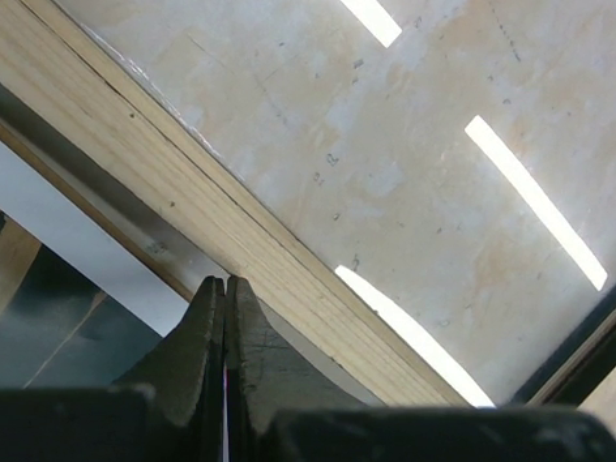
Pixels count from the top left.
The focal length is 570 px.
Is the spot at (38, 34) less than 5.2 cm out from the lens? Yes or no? No.
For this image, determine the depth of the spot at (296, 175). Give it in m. 0.168 m.
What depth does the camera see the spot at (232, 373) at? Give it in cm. 8.4 cm.
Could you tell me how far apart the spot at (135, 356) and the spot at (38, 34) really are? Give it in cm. 9.1 cm.
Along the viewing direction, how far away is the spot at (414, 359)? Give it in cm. 21.8 cm.
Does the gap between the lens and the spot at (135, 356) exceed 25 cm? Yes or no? No.
